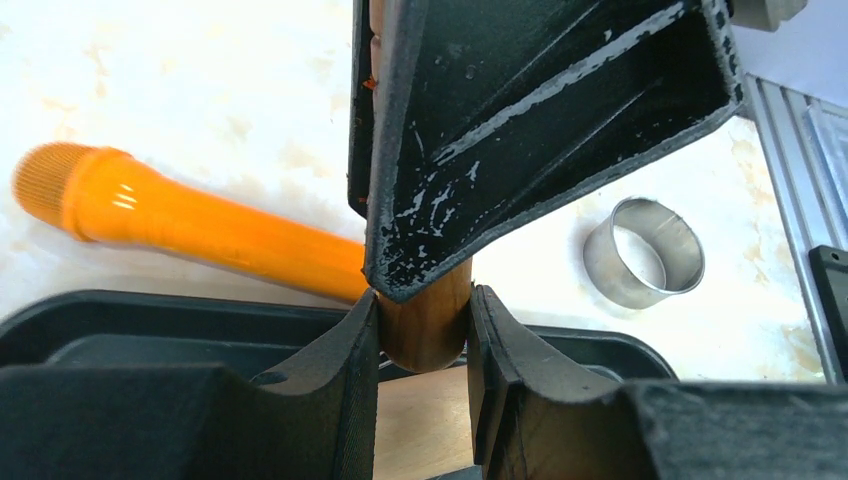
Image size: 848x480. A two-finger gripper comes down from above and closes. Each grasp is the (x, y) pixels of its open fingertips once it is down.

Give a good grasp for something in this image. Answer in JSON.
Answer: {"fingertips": [[590, 210], [676, 314]]}

